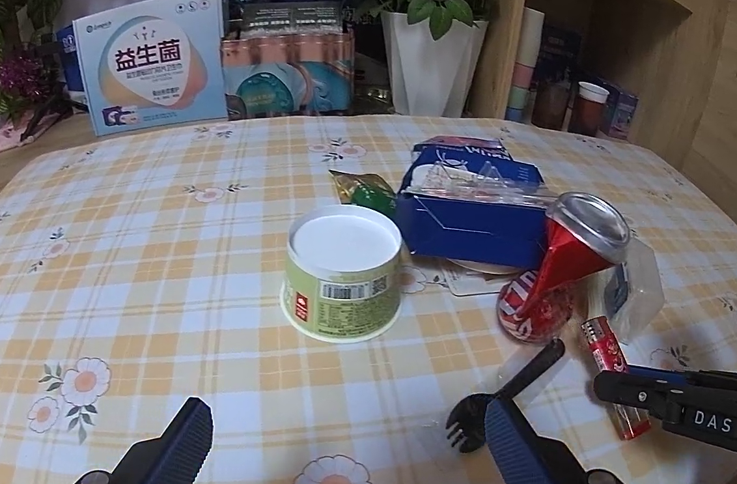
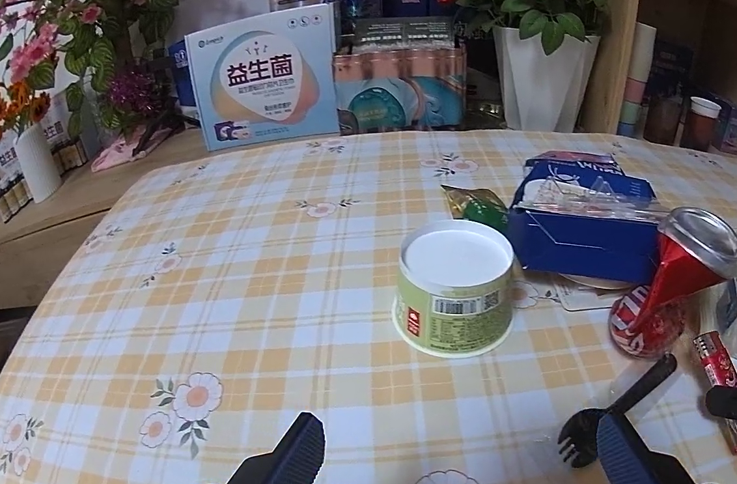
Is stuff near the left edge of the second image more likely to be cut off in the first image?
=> yes
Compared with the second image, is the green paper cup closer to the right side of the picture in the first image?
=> no
